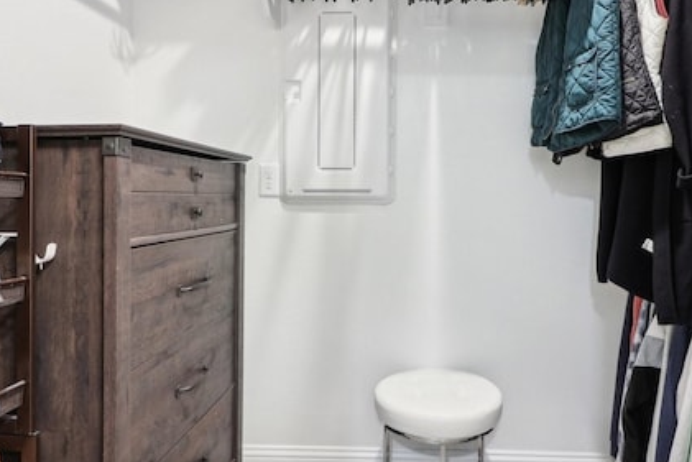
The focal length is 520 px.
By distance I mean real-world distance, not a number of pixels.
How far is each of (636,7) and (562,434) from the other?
4.86 feet

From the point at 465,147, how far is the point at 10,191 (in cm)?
138

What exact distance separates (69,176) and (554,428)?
69.8 inches

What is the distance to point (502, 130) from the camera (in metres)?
1.86

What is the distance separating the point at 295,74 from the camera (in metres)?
1.92

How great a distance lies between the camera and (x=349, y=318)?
1977mm

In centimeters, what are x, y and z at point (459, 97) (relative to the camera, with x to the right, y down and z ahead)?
(42, -49, 187)

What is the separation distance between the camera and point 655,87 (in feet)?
4.26

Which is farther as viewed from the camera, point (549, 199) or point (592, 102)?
point (549, 199)

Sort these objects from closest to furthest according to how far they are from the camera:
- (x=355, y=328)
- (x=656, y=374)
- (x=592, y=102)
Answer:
1. (x=592, y=102)
2. (x=656, y=374)
3. (x=355, y=328)

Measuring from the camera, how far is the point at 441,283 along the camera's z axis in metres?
1.93

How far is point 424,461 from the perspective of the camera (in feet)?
6.44

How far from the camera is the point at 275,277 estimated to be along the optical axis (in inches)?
78.5

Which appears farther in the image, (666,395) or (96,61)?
(96,61)

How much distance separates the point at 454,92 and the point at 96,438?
1.49 metres

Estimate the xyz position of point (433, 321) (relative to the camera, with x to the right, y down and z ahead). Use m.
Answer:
(0.33, 0.34, 1.94)

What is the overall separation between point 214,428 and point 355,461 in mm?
571

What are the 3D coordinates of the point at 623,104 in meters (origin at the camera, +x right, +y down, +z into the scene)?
(0.74, -0.34, 1.33)

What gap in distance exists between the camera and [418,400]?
1.59 metres

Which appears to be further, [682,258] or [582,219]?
[582,219]

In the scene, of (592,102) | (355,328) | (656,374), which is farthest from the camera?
(355,328)

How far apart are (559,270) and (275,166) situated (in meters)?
1.12

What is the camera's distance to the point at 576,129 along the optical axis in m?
1.40
